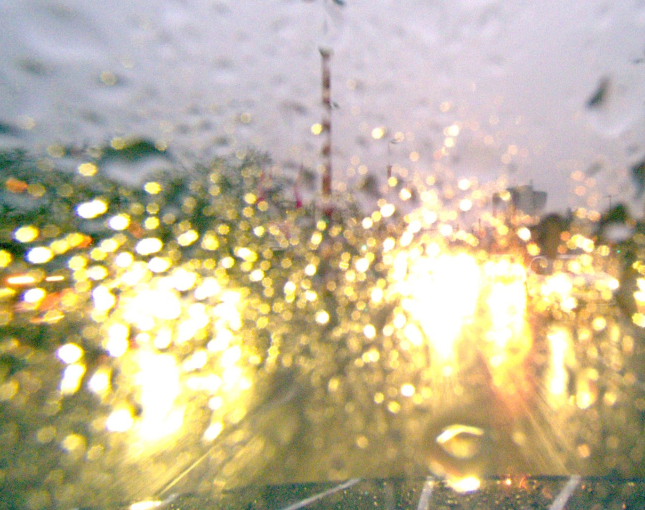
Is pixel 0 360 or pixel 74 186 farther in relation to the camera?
pixel 74 186

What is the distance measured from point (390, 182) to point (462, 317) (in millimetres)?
30626

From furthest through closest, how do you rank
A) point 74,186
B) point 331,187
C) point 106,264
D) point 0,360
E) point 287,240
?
point 106,264 > point 74,186 > point 287,240 > point 331,187 > point 0,360

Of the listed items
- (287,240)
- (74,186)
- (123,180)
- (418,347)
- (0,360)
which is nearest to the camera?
(418,347)

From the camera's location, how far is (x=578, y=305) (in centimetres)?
1010

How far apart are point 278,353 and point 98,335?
5.50 metres

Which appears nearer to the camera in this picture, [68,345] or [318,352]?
[318,352]

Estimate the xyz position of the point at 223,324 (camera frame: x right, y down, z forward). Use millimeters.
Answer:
(-2041, 1588, 10634)

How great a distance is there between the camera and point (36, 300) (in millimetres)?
20253

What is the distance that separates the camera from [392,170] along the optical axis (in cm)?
4006

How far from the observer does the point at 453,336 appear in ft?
27.4

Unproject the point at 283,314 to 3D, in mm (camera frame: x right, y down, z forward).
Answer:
(-954, 1757, 13337)

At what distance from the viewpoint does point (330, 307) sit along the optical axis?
43.1 feet

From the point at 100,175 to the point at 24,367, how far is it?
48409mm

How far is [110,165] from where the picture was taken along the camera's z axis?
61.2 metres

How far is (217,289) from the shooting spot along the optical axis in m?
11.7

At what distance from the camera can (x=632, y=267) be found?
18.9 metres

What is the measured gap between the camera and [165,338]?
10.4 m

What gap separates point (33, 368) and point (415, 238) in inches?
2216

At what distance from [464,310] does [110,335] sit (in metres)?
9.00

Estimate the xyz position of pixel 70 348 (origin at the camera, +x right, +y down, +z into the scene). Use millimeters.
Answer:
(-4685, 1849, 9980)

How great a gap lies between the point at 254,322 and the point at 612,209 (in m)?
78.1

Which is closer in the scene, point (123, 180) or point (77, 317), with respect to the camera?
point (77, 317)
